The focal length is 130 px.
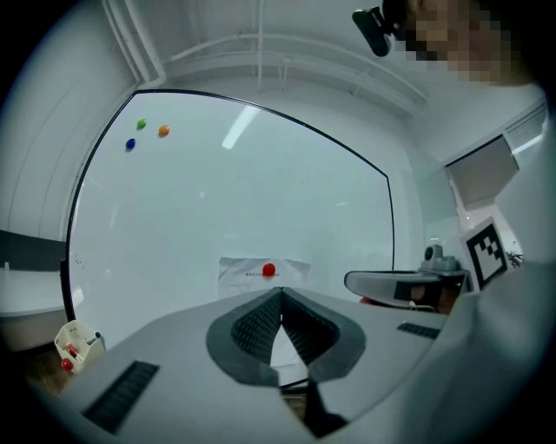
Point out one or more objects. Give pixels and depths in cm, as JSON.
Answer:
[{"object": "paper", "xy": [261, 271], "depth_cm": 27.5}]

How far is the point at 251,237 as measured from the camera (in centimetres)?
27.4

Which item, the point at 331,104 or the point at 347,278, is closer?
the point at 347,278

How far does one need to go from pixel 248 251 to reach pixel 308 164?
28.0cm

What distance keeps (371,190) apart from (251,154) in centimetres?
45.6

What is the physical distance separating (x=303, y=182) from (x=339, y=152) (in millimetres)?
209

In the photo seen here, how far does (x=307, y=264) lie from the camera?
0.32 metres

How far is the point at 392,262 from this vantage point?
0.47 meters

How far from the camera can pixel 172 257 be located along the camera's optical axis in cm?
21.2

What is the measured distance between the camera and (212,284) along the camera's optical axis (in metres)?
0.24

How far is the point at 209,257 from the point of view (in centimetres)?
24.0

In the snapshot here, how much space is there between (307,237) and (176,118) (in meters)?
0.45

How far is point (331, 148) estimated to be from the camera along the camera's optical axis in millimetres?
385

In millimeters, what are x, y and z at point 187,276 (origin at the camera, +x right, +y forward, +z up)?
(-181, 220, -109)

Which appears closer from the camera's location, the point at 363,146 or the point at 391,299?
the point at 391,299

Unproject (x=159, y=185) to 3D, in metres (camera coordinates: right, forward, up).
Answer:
(-0.244, 0.210, 0.075)

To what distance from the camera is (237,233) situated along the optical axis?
0.26 metres

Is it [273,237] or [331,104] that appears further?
[331,104]
